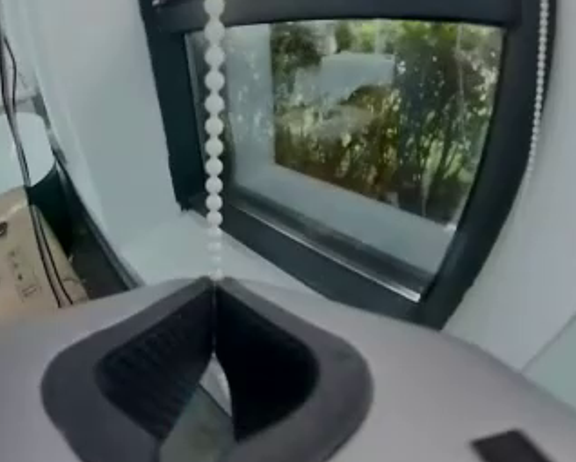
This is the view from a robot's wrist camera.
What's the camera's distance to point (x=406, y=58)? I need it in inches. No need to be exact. Approx. 18in.
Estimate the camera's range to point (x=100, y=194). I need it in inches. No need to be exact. Approx. 25in.
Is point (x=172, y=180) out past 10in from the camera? Yes.
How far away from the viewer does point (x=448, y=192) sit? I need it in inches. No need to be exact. Approx. 23in.
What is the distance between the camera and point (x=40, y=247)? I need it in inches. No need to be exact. Approx. 22in.
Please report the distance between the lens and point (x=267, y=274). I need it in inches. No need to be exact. Approx. 29in.
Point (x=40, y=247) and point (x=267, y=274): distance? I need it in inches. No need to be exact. Approx. 24in.
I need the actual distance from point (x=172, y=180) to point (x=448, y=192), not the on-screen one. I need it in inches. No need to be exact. Approx. 29in.
